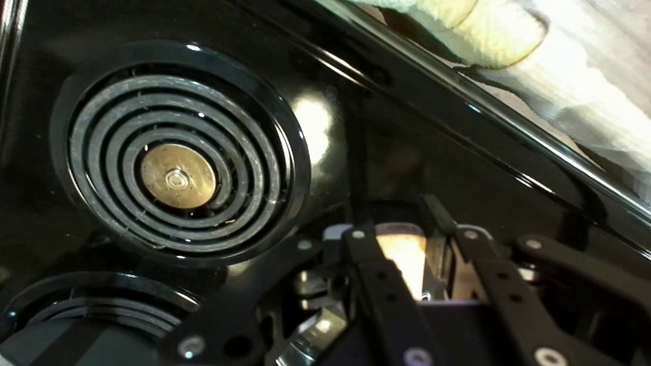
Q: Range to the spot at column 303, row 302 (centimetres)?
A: 11.9
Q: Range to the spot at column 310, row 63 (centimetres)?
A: 24.4
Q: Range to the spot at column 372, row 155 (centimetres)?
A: 27.8
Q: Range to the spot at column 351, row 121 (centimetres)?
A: 26.4
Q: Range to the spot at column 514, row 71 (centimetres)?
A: 31.6
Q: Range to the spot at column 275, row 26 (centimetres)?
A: 23.3
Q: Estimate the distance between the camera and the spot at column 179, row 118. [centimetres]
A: 25.1
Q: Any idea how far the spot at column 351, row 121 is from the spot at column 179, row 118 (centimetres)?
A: 11.7
